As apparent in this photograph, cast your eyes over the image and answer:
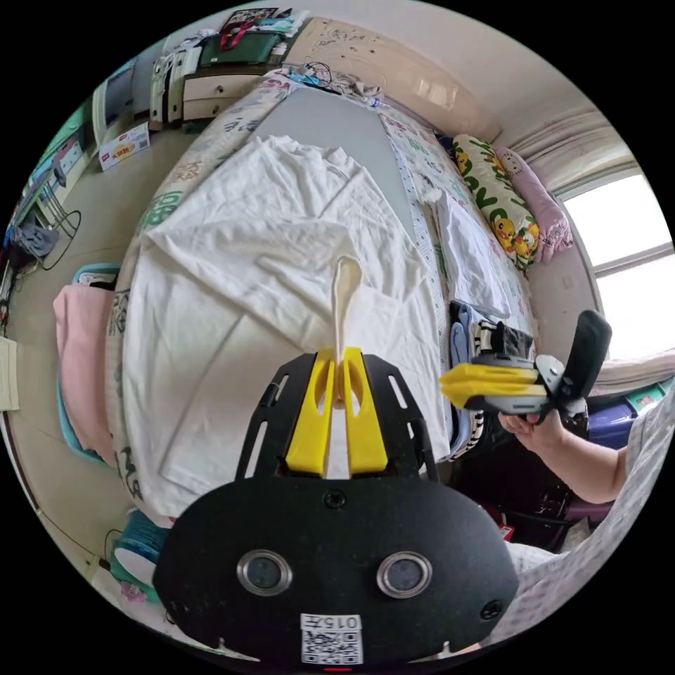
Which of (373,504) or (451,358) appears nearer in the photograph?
(373,504)

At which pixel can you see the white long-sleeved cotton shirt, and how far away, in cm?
(281, 260), 26.1 cm

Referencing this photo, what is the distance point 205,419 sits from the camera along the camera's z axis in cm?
19.0

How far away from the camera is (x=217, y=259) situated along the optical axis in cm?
22.3

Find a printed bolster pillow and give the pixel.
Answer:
(492, 200)

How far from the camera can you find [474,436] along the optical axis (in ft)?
1.199

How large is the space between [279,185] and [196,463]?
0.445m

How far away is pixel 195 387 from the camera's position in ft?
0.630

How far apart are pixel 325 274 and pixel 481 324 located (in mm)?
366

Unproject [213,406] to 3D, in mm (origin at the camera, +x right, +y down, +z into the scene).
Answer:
(-148, 72, 198)

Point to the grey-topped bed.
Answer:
[330, 119]

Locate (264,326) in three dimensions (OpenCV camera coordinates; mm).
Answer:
(-95, -23, 240)

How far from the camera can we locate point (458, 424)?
387 mm

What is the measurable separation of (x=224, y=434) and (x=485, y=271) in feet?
2.365

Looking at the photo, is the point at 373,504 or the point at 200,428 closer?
the point at 373,504

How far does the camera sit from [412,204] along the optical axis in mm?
448

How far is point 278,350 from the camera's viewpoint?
0.243 metres

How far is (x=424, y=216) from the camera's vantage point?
46.2 centimetres

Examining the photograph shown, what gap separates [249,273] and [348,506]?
0.887 feet

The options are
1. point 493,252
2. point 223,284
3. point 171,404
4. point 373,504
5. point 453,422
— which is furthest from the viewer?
point 493,252
